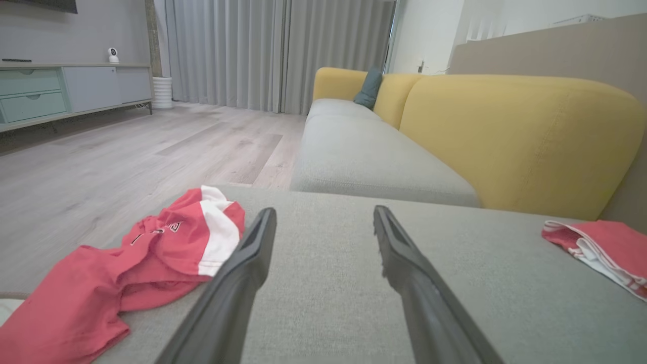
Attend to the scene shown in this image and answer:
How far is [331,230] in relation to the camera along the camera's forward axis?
379mm

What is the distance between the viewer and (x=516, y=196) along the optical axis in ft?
2.215

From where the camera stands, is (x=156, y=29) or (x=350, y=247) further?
(x=156, y=29)

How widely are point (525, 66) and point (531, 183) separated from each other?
75.9 centimetres

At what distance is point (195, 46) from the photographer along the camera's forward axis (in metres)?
3.371

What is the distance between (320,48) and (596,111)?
3.494 meters

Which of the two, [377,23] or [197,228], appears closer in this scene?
[197,228]

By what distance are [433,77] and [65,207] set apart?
74.49 inches

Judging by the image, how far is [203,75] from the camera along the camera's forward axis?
3.529 meters

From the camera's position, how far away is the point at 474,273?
31.8 centimetres

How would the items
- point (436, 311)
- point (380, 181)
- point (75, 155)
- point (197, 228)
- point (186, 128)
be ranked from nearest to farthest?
point (436, 311) → point (197, 228) → point (380, 181) → point (75, 155) → point (186, 128)

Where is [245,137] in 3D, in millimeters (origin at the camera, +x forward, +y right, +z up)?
(2266, -718, 511)

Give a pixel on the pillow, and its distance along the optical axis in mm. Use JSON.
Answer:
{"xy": [372, 88], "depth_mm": 2359}

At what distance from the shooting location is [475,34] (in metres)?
1.619

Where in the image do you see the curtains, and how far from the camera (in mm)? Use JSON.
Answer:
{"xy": [252, 50], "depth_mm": 3415}

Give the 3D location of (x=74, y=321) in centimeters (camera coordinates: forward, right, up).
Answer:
(19.2, -20.6, -10.7)

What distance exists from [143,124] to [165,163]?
1140 mm

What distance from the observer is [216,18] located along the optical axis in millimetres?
3241

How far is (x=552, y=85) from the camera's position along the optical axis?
2.031 ft
